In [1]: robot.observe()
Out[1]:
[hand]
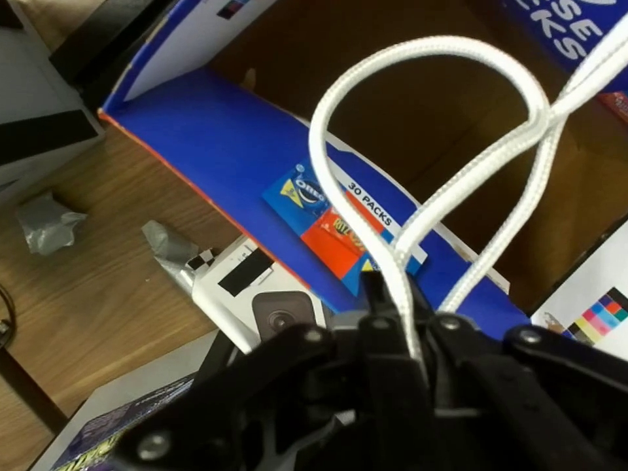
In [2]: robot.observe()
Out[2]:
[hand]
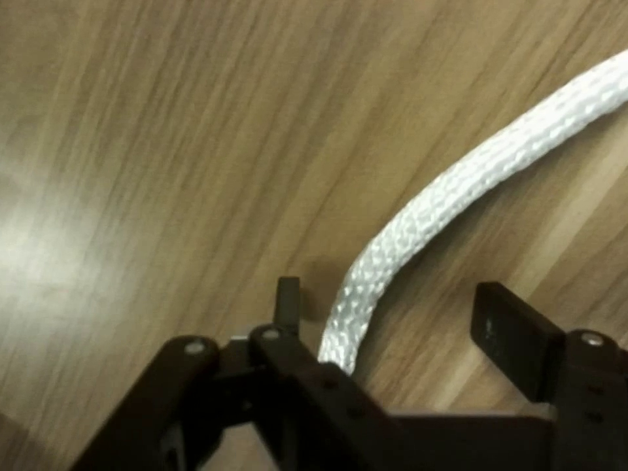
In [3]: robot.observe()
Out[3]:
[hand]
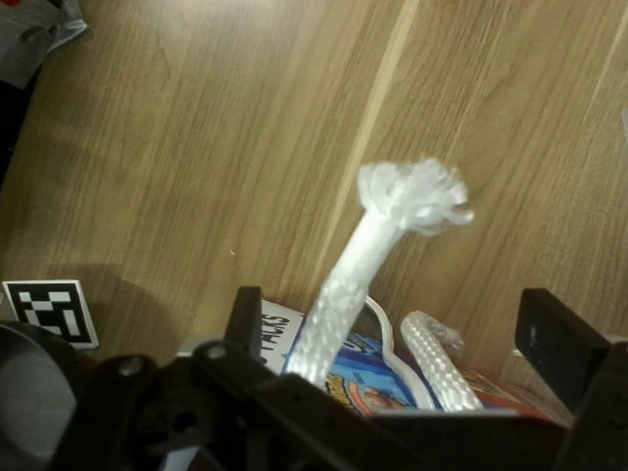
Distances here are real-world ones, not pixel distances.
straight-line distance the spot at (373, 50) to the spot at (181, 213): 21.1 centimetres
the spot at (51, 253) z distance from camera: 42.1 centimetres
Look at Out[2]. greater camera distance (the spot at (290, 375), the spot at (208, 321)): The spot at (208, 321)
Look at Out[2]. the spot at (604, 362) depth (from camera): 11.2 centimetres
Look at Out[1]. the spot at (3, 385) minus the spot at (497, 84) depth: 17.0 centimetres
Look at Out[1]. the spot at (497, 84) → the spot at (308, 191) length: 24.1 centimetres
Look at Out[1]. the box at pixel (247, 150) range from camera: 22.7 centimetres
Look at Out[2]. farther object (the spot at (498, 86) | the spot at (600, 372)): The spot at (498, 86)
